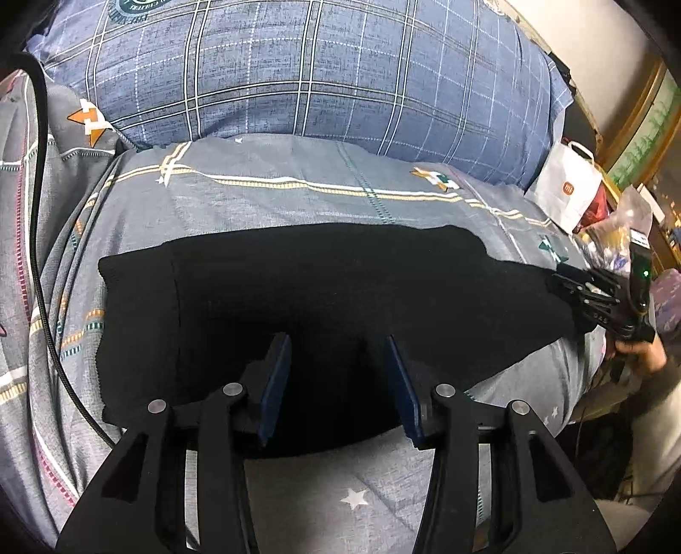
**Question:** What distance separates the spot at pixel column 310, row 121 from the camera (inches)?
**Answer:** The spot at pixel column 310, row 121 sits about 13.3 inches away.

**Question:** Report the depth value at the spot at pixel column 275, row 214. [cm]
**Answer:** Around 21.7 centimetres.

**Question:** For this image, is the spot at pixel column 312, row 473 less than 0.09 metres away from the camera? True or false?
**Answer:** False.

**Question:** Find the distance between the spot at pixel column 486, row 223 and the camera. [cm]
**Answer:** Somewhere near 33.2 centimetres.

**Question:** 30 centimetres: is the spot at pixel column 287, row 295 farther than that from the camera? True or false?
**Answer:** False.

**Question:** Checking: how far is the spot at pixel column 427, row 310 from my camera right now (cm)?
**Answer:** Roughly 17.6 centimetres.

